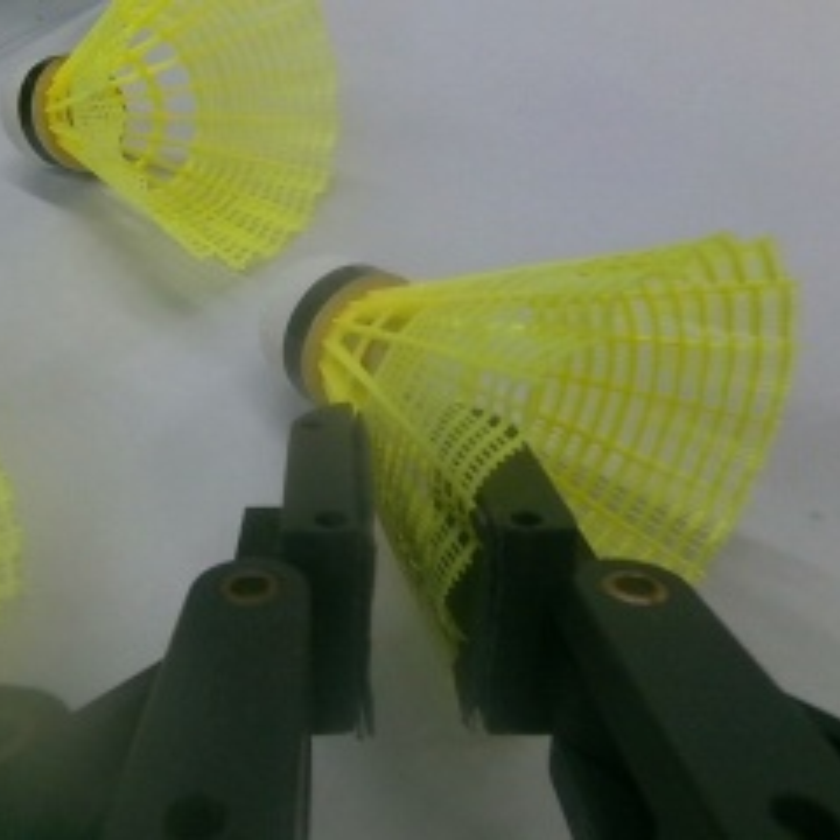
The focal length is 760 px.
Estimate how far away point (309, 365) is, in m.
0.124
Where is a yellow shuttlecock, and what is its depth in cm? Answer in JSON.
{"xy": [183, 106], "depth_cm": 18.3}
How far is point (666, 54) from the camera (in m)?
0.211
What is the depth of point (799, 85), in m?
0.196
